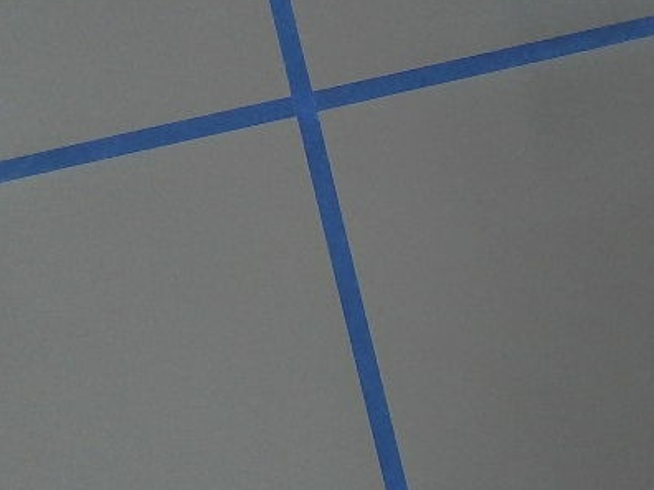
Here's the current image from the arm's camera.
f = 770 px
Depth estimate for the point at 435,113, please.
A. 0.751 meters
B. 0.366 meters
B. 0.366 meters
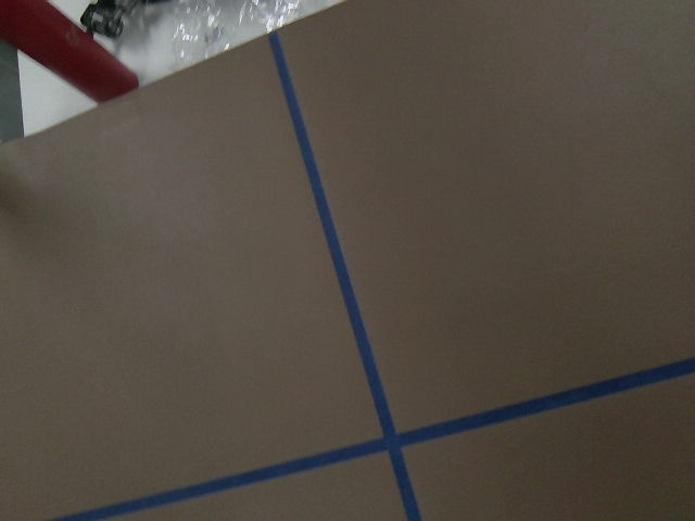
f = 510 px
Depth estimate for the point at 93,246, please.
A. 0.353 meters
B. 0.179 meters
A. 0.353 meters
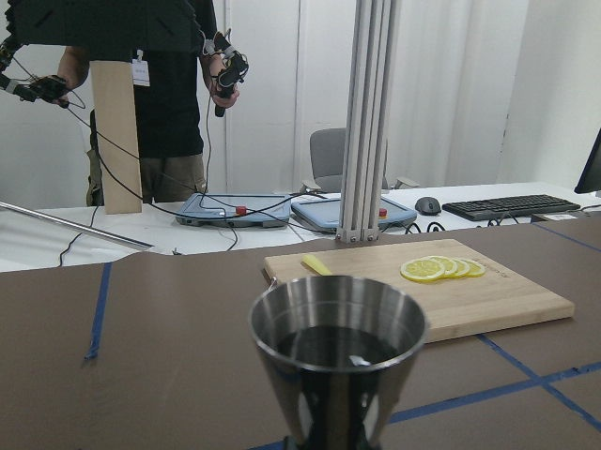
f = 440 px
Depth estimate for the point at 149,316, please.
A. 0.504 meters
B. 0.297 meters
A. 0.504 meters
